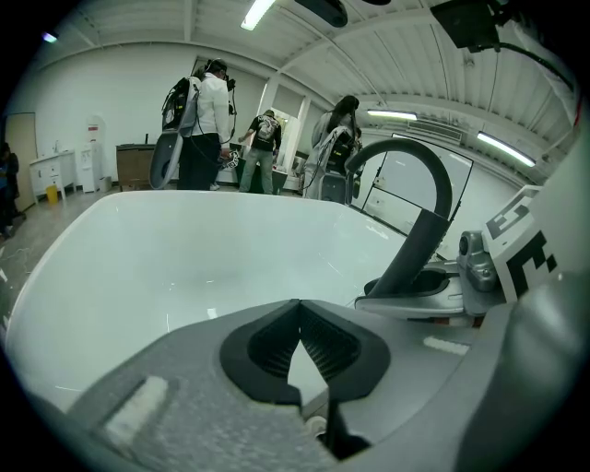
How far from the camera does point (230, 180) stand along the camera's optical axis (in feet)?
8.843

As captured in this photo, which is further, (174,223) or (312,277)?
(312,277)

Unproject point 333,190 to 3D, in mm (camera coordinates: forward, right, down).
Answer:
(1275, 334, -410)

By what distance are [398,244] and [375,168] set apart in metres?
3.624

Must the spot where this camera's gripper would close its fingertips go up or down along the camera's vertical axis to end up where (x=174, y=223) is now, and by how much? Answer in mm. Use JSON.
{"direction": "up", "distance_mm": 96}

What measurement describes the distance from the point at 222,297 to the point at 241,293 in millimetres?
95

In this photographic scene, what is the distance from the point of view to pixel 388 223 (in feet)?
10.974

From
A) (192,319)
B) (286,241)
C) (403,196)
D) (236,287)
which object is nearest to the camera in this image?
(192,319)

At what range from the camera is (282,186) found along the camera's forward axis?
2872 millimetres

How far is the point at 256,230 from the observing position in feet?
2.450

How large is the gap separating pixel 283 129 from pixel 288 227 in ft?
10.868

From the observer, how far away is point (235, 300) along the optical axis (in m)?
0.620

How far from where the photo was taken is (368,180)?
3.639m

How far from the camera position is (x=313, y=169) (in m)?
1.178

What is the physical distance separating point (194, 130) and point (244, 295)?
1.152 meters

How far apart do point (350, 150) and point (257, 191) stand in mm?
1909

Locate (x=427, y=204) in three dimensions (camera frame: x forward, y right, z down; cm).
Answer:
(141.5, 168.3, -38.0)

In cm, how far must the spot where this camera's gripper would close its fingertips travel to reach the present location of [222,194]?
64.6

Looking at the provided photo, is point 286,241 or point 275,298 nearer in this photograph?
point 275,298

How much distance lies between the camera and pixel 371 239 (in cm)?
88.8

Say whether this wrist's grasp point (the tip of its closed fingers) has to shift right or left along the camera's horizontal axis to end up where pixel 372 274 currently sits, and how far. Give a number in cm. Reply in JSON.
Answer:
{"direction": "right", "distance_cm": 49.1}

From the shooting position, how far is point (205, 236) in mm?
593

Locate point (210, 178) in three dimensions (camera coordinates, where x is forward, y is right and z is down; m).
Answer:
(1.039, -0.751, -0.473)

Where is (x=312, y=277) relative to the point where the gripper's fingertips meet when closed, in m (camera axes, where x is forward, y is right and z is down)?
(0.795, 0.085, 0.240)

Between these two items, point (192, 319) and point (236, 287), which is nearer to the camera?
point (192, 319)

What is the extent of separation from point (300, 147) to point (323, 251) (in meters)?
3.259

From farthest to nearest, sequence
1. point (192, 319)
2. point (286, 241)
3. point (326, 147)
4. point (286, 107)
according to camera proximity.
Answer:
point (286, 107)
point (326, 147)
point (286, 241)
point (192, 319)
